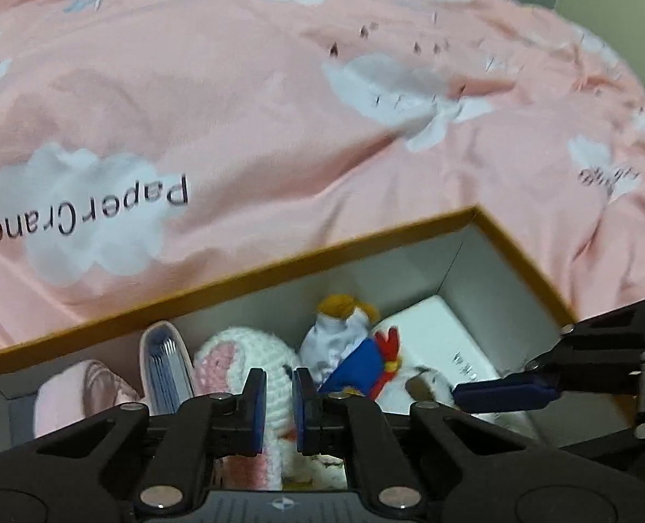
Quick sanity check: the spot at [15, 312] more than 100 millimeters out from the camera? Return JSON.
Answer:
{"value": true}
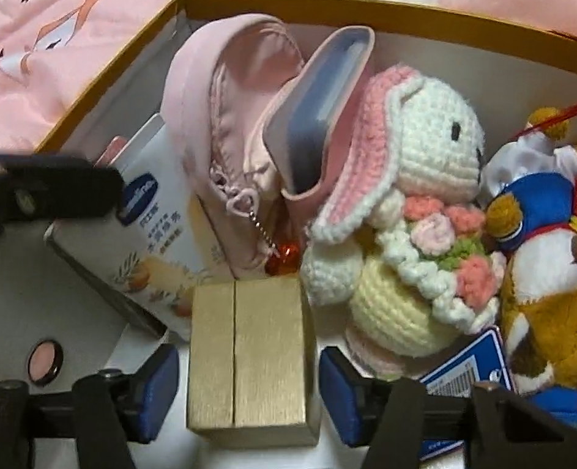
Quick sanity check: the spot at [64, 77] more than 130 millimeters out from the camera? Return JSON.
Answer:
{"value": true}
